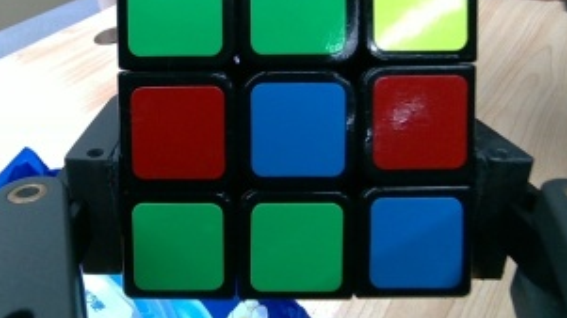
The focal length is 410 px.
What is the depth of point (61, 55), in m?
0.447
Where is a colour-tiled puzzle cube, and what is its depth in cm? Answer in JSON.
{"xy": [298, 49], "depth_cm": 6.9}
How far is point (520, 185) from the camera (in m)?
0.070
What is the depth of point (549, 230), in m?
0.060
